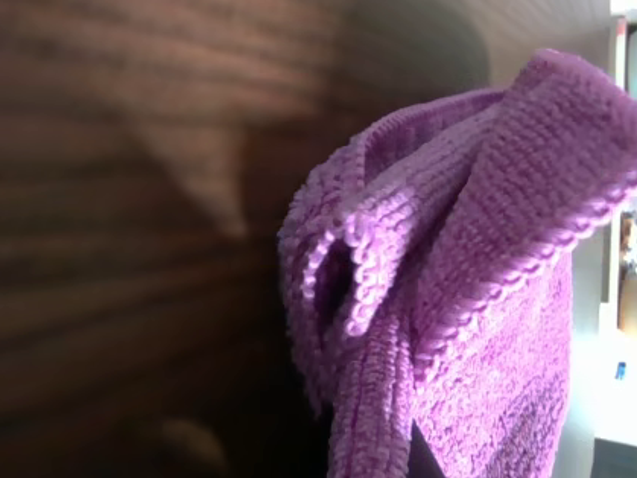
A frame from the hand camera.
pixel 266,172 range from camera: 8.6 cm
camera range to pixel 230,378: 8.0 cm
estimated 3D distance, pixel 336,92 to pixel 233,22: 3.0 cm
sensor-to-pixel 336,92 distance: 10.2 cm
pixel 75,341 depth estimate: 5.9 cm
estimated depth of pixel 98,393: 6.2 cm
